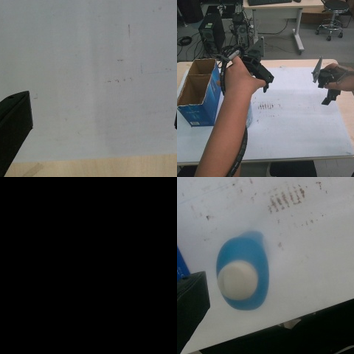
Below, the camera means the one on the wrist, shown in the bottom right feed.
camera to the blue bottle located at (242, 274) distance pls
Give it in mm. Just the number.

127

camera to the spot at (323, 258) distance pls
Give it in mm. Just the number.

317

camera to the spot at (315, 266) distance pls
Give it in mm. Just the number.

321

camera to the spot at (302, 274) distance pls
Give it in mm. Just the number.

325

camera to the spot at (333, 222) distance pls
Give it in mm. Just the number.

302

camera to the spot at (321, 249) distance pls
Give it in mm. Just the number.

313

